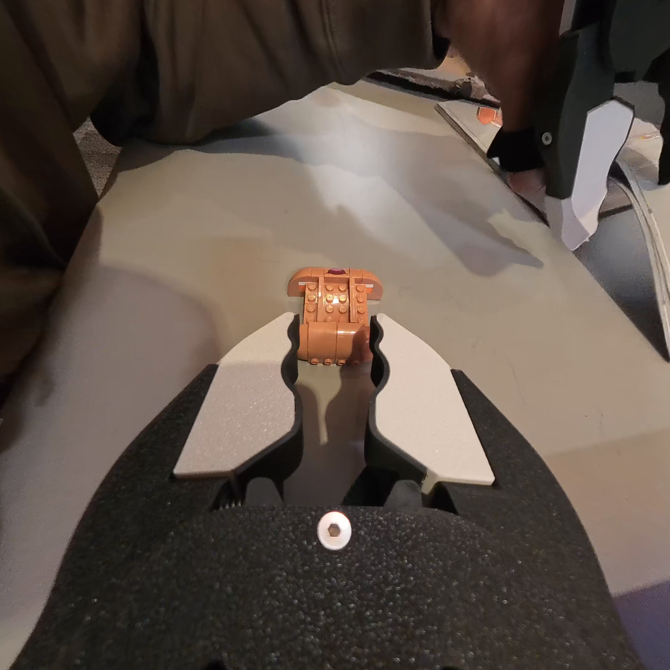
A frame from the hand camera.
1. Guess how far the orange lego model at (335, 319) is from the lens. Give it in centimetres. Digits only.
16.9
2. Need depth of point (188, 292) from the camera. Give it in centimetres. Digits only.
19.0
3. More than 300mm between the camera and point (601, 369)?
no
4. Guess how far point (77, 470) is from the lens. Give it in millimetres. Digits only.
140
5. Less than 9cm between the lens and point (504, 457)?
yes
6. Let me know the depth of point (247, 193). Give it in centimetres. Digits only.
23.5
